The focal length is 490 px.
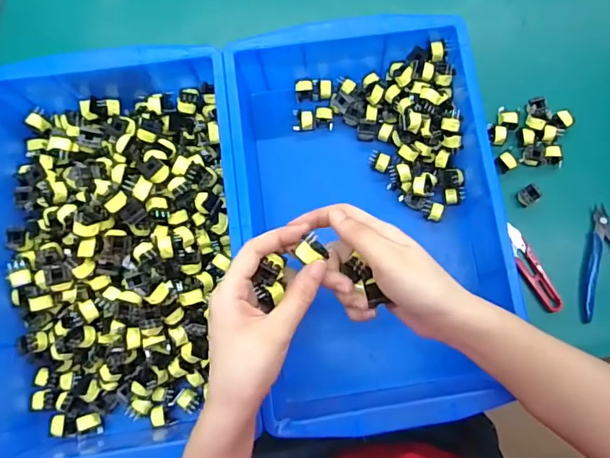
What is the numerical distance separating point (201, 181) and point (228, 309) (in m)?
0.159

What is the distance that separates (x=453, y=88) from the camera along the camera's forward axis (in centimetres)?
46.9

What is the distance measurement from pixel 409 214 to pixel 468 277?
0.289 ft

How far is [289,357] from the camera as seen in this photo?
48.7cm

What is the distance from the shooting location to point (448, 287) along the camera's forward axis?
0.333m

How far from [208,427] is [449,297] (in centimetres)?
18.4

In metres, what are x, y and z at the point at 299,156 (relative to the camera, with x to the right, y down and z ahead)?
(-0.005, -0.078, 0.524)

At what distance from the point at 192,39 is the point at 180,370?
46.1 centimetres

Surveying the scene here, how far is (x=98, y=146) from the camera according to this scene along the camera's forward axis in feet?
1.557

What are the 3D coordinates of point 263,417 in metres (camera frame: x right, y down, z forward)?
(-0.033, 0.153, 0.400)

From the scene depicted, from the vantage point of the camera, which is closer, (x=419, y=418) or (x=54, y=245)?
(x=419, y=418)

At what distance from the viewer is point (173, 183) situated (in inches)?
17.15

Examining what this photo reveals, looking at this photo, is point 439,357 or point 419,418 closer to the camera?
point 419,418

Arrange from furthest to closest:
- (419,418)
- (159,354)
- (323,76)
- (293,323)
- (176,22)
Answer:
(176,22), (323,76), (159,354), (419,418), (293,323)

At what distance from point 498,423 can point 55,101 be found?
0.666 meters

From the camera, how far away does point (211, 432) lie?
0.332 m

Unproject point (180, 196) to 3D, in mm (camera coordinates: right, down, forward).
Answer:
(-107, -28, 434)

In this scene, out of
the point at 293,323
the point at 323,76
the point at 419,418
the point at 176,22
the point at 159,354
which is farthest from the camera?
the point at 176,22

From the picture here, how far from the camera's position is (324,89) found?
20.39 inches

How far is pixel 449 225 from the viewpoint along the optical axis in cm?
49.6

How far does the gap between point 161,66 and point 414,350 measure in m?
0.378

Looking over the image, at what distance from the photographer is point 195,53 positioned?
18.26 inches

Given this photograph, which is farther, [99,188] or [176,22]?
[176,22]
